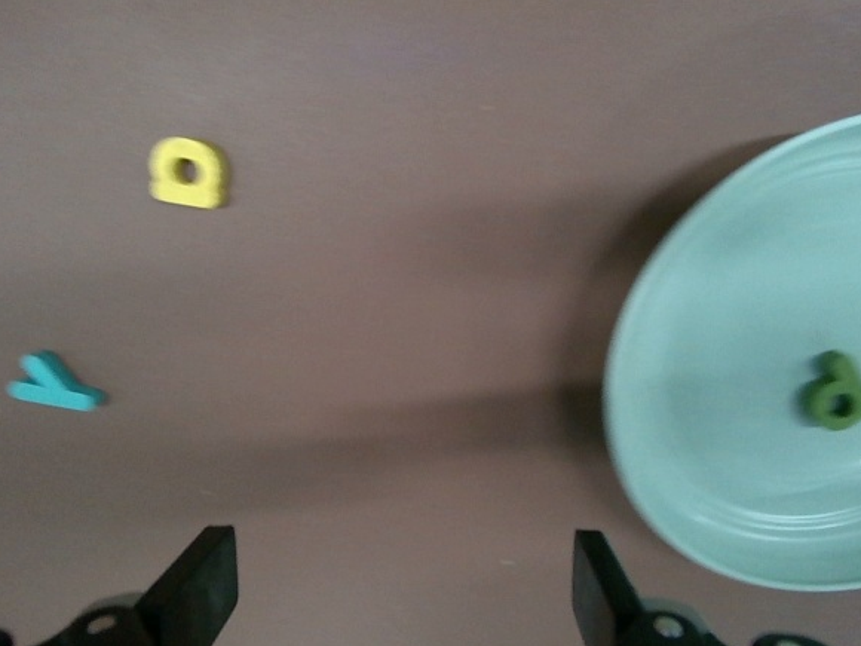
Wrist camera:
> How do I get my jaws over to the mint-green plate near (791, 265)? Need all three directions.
Right 149mm, up 79mm, forward 72mm.
